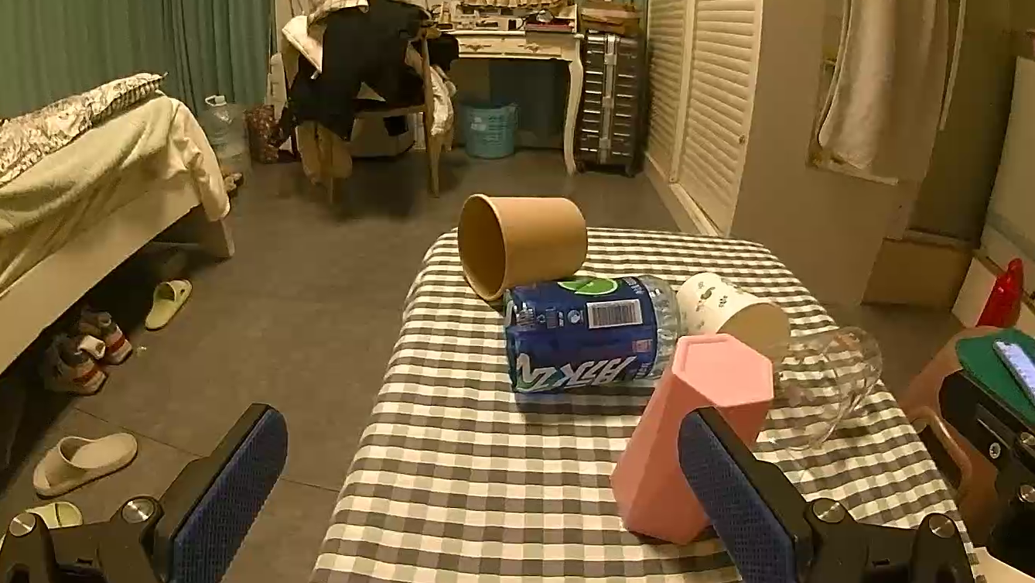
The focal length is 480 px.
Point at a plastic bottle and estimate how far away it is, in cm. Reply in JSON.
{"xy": [587, 329], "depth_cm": 28.0}
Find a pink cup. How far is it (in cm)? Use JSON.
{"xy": [716, 371], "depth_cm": 18.4}
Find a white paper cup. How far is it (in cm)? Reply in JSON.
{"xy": [712, 307], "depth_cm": 29.8}
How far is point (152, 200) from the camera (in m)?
1.130
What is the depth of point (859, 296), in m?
1.268
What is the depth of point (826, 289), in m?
1.274
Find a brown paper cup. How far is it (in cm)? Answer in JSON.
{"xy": [510, 241], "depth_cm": 36.7}
